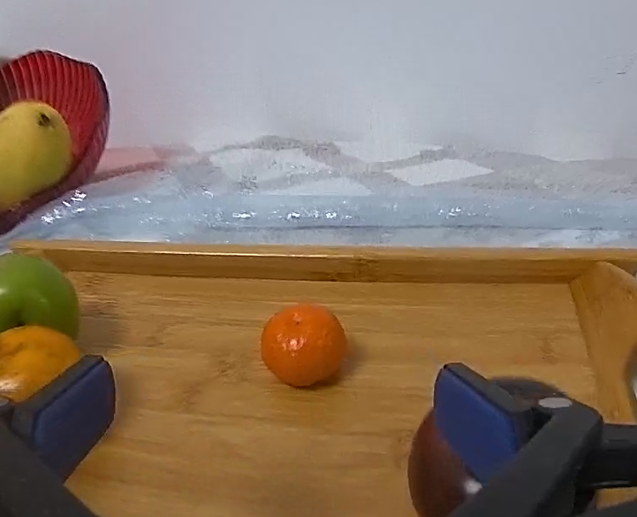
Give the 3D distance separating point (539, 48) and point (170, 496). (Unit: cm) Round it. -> Around 52 centimeters.
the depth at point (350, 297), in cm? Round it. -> Point (350, 297) sits about 33 centimeters away.
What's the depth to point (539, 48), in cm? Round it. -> It's roughly 56 centimeters from the lens.
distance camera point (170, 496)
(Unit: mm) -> Around 225 millimeters.
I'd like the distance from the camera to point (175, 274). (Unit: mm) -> I'd estimate 361 millimeters.
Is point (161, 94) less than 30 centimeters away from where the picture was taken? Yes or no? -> no
